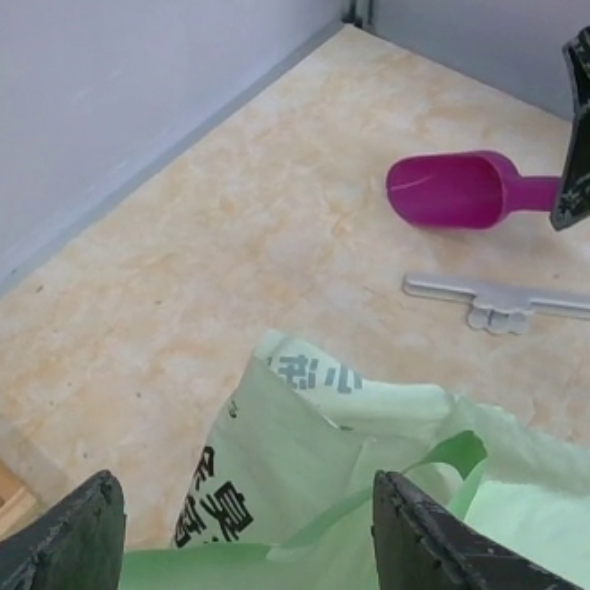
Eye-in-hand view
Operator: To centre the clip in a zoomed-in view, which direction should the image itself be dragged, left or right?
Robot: left
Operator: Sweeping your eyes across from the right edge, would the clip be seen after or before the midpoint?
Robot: before
